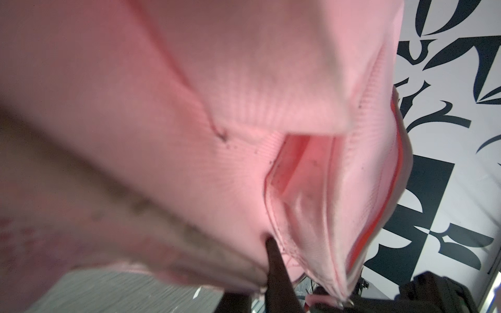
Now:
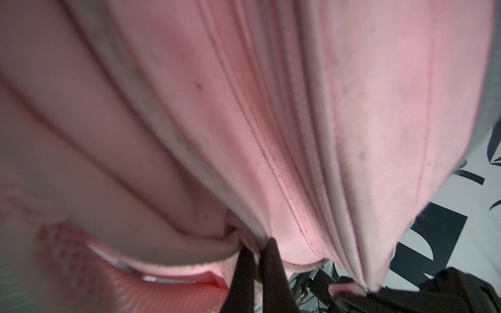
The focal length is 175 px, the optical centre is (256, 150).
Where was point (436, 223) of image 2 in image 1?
[422, 175]
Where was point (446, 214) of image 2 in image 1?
[432, 164]
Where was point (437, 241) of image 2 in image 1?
[425, 193]
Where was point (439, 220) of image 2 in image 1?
[425, 171]
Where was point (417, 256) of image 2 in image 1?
[407, 212]
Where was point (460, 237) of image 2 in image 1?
[447, 185]
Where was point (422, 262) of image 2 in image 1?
[411, 216]
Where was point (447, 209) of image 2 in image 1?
[434, 159]
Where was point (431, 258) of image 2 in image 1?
[421, 211]
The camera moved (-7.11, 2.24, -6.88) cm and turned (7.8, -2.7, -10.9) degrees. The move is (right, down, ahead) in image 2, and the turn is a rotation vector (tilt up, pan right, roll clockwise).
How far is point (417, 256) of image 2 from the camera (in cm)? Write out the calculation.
Match in image 1: (407, 212)
Lens distortion: small, but non-square pixels can throw off triangulation
Depth by eye ≈ 59.2 cm
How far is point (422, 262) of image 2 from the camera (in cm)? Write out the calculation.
Match in image 1: (411, 216)
Lens distortion: small, but non-square pixels can throw off triangulation
Depth by eye ≈ 58.3 cm
